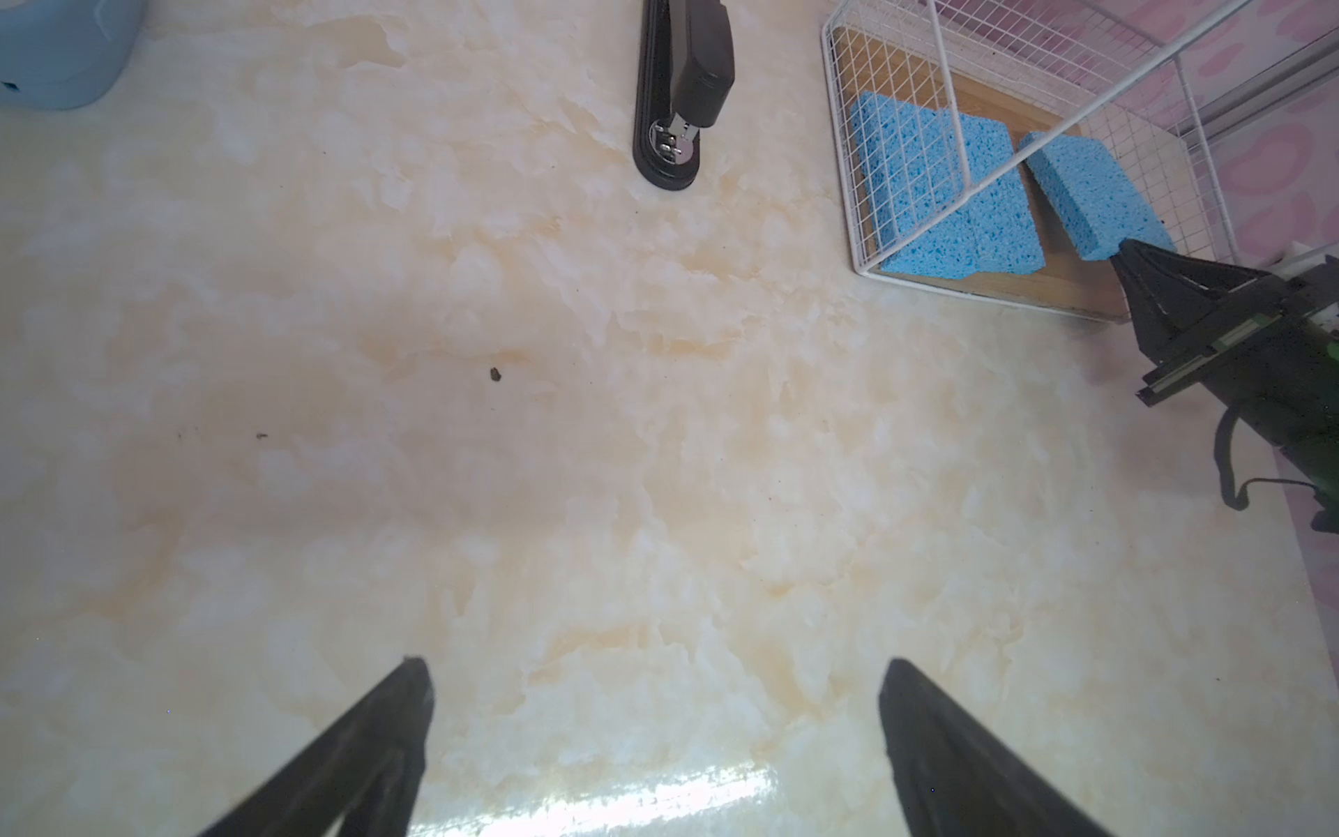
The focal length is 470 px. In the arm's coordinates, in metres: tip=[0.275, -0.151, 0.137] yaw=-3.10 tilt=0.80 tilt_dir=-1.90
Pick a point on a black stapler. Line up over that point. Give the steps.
Black stapler: at (685, 87)
Spot straight below the gripper: (546, 615)
Offset right in the image: about 0.048 m
Offset up in the image: about 0.239 m
Image right, in the arm's axes = (cos(yaw), sin(yaw)) = (cos(-3.10), sin(-3.10)) = (-0.999, -0.042)
Image up, in the arm's axes = (-sin(yaw), cos(yaw)) = (0.042, -0.999)
Move = offset right * image right + offset up * image up = 0.048 * (-0.999, -0.042) + 0.239 * (0.042, -0.999) = (-0.038, -0.241) m
New position = tip + move = (0.275, -0.151) + (-0.038, -0.241) = (0.237, -0.392) m
Length of the move = sqrt((-0.038)^2 + (-0.241)^2) = 0.244 m
Lined up before moving (within 0.02 m)? 0.244 >= 0.02, so no
